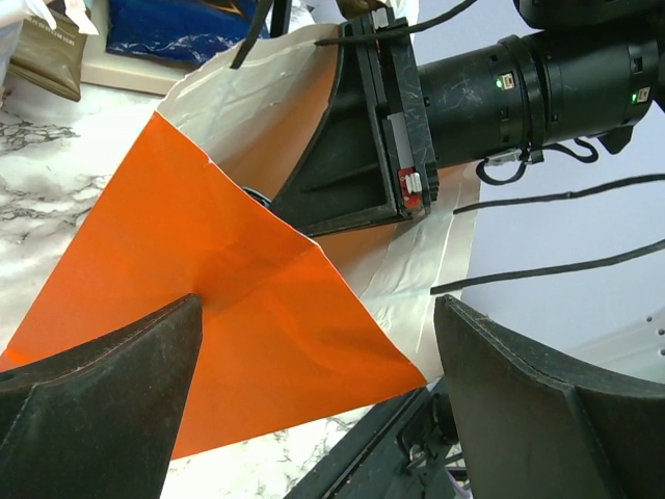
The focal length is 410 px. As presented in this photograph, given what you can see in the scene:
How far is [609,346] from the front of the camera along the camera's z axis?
26.61 inches

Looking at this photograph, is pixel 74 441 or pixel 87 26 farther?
pixel 87 26

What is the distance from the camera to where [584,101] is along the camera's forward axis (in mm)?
191

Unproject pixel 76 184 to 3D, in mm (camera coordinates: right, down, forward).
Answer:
(-224, -60, 348)

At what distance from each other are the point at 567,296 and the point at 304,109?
2.198ft

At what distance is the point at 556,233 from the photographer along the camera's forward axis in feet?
2.315

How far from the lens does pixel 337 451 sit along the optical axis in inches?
16.95

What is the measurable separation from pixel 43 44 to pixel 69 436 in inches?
13.95

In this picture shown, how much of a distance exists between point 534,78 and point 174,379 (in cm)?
19.7

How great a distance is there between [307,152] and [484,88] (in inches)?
3.69

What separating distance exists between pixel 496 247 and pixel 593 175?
0.200m

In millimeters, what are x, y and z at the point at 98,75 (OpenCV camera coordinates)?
(-228, -172, 387)

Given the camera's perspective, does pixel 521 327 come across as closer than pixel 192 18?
No

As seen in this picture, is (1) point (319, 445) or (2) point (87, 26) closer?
(2) point (87, 26)

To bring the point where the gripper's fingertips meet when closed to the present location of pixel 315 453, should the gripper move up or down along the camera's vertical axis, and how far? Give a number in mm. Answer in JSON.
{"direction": "down", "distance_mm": 182}

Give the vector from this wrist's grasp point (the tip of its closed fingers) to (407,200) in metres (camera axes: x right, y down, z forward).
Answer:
(0.042, -0.046, 0.053)

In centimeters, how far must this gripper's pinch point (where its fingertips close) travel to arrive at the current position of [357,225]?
7.7

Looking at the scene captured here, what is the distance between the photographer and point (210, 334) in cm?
14.6

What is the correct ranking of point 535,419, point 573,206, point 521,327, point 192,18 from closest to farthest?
point 535,419
point 192,18
point 573,206
point 521,327

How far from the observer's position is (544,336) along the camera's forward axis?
29.80 inches

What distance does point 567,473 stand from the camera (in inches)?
2.65

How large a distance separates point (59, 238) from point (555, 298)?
74.8cm

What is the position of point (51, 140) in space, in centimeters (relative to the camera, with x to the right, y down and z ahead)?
(-24.5, -9.8, 34.8)

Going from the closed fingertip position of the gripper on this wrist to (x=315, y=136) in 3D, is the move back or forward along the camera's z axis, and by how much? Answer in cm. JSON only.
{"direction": "forward", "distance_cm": 6.7}

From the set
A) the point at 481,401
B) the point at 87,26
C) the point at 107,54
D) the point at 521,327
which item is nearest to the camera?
the point at 481,401

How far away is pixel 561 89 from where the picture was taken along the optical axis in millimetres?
189

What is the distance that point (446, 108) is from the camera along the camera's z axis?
0.198 metres
